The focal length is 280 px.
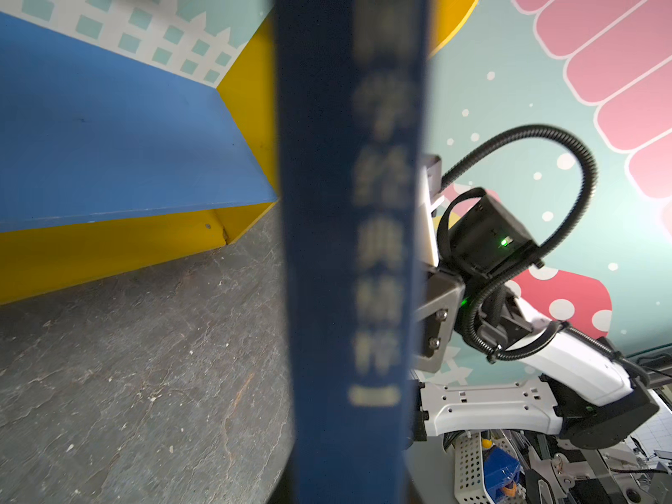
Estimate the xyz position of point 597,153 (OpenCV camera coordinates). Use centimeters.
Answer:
(52.5, -18.5, 53.8)

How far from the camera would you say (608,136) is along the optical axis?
20.70 inches

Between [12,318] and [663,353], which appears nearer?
[12,318]

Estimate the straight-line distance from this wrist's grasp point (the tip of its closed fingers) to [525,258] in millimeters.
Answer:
217

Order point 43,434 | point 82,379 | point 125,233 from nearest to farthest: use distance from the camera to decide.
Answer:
point 43,434
point 82,379
point 125,233

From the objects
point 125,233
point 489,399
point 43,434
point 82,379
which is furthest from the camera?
point 489,399

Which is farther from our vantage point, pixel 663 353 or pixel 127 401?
pixel 663 353

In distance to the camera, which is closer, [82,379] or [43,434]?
[43,434]

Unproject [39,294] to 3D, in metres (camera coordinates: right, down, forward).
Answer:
(-0.304, 0.041, 0.301)

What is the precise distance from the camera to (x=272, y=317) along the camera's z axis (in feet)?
1.697

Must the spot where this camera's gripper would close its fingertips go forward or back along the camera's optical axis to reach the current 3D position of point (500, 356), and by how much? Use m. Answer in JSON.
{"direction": "forward", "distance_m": 0.200}

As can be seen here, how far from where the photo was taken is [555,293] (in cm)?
62.0

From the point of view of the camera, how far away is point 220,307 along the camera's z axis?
449 mm

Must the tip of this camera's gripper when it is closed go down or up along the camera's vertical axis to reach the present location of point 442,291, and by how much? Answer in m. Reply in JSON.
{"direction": "up", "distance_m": 0.023}

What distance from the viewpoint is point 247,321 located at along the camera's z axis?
1.555 ft

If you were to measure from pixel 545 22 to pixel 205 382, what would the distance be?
0.846 metres

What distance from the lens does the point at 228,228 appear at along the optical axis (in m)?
0.512

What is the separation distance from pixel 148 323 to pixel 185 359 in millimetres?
63

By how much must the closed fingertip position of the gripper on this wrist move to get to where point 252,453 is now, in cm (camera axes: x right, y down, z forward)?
(-11.3, 20.1, 28.8)

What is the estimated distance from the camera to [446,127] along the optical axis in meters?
0.646

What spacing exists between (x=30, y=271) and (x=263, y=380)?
29.9 cm

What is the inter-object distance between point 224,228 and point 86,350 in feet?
0.835

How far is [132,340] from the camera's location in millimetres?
344

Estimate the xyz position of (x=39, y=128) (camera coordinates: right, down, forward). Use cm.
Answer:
(-24.3, -9.5, 23.7)

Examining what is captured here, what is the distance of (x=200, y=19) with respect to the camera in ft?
1.804

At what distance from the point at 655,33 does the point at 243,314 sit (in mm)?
857

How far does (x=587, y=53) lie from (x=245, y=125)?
0.656 meters
